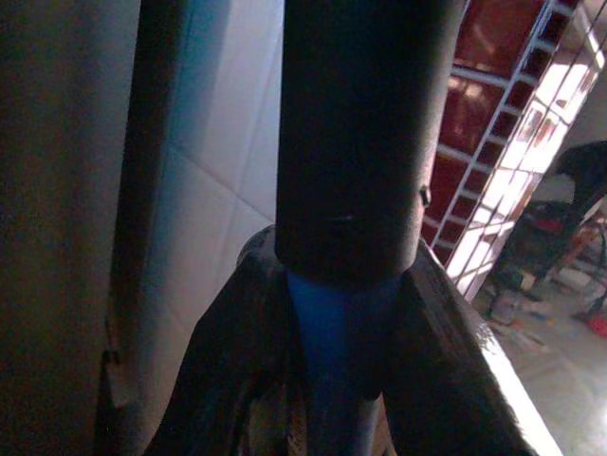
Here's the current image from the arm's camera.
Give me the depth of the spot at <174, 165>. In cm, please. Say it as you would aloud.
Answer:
Forty-nine centimetres.
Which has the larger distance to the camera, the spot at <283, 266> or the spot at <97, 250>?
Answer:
The spot at <97, 250>.
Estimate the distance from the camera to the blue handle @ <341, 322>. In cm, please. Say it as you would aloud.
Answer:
Seven centimetres.
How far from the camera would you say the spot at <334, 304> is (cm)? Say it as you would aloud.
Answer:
Seven centimetres.
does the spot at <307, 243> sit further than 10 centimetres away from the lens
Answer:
No.
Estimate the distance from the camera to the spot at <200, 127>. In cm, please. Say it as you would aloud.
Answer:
Forty-four centimetres.
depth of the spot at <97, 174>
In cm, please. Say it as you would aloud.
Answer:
Forty centimetres.
